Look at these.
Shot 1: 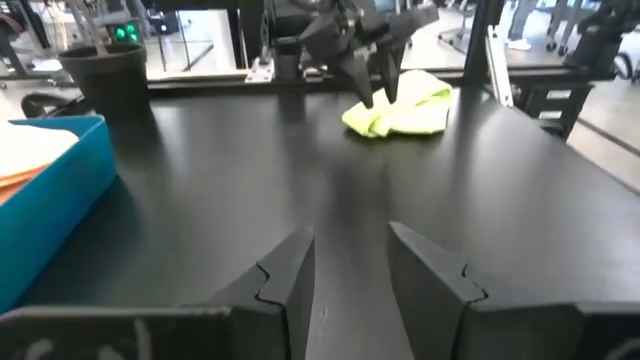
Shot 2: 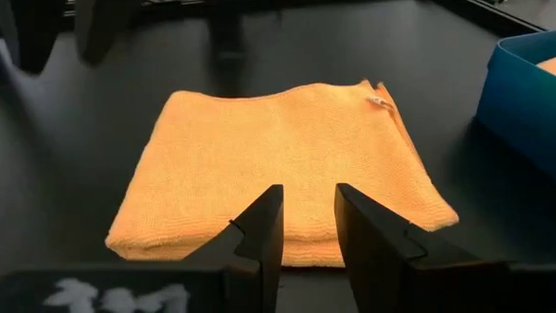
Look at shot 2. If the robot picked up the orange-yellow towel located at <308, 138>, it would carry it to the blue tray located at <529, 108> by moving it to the right in the frame.
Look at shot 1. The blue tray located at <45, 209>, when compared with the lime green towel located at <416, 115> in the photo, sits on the left.
